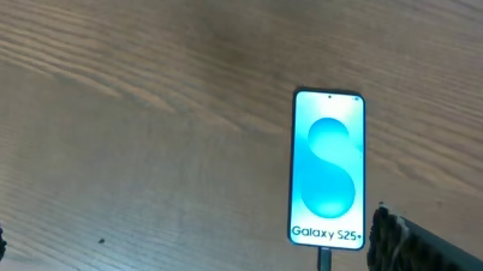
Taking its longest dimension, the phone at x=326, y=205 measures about 15.8 cm.
